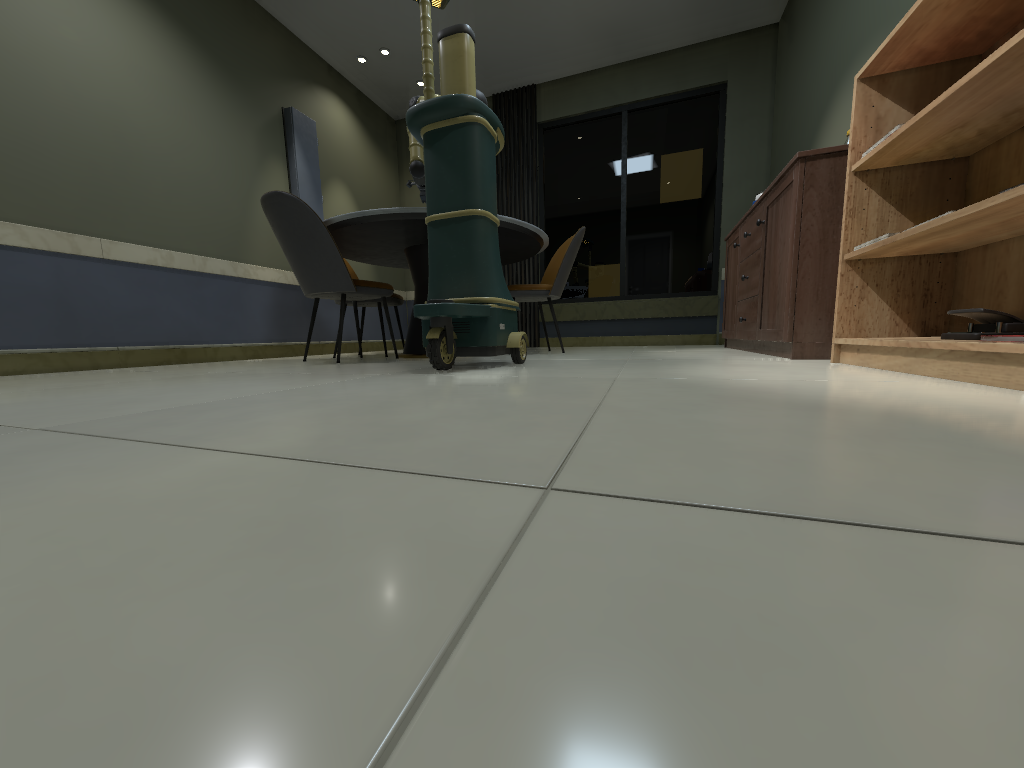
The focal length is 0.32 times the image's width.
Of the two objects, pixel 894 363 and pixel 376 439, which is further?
pixel 894 363

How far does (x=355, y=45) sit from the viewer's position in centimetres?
315.5

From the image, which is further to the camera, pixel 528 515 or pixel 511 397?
pixel 511 397

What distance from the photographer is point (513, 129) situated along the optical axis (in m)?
3.817

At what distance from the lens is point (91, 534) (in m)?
0.246

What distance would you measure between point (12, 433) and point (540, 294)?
2.259 meters

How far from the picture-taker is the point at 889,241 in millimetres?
1050

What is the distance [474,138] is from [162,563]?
1561 millimetres

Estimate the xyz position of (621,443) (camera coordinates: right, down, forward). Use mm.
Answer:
(123, 67, 419)

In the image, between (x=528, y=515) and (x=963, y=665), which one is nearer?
(x=963, y=665)

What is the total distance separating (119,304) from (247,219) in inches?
40.39

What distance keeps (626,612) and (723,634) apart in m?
0.038

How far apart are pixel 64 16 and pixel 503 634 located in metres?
3.371

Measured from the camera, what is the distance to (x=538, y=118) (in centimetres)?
373.0

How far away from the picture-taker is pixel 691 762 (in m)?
0.107

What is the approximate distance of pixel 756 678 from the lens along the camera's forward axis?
0.434 ft

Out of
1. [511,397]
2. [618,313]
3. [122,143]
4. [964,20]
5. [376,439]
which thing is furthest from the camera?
[618,313]

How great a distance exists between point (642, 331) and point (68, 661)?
12.645ft

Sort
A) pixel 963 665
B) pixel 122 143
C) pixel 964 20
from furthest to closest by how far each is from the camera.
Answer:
1. pixel 122 143
2. pixel 964 20
3. pixel 963 665

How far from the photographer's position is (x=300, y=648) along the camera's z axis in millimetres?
151

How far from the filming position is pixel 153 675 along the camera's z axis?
140 millimetres

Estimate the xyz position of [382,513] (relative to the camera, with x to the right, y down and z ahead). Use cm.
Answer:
(-9.2, 9.2, 26.6)

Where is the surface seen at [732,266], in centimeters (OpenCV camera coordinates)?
(151.1, -80.5, 255.0)
